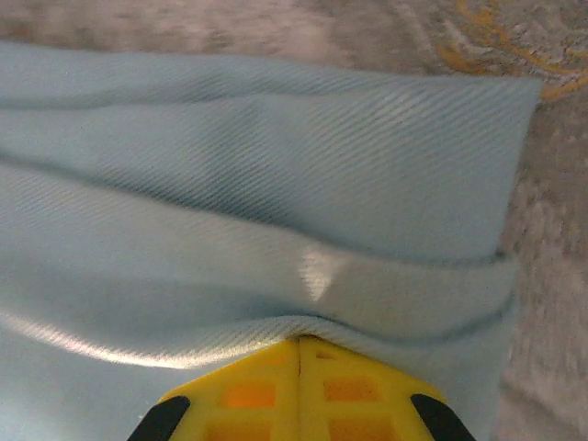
> Estimate the sideways and vertical offset of the cloth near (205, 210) from the gripper's line of sight. In millimeters, please.
26 millimeters to the left, then 31 millimeters up
> Along the viewing direction, how far away is the cloth, in millimeters?
Approximately 101 millimeters
